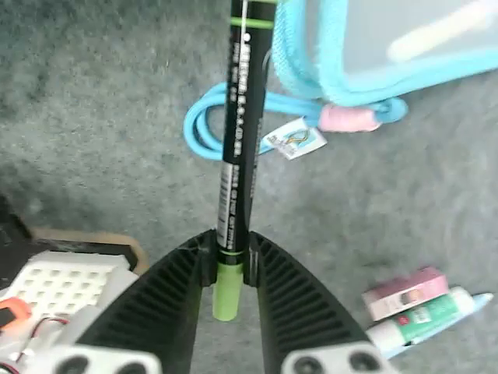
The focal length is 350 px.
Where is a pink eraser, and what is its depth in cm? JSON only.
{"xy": [405, 287], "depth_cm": 26.3}
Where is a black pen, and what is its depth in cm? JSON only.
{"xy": [237, 118], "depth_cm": 10.4}
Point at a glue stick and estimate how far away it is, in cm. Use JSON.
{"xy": [420, 320], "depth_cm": 26.8}
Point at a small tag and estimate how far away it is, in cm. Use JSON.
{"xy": [294, 141], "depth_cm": 23.0}
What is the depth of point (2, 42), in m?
0.191
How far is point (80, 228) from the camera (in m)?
0.227
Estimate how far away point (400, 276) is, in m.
0.273
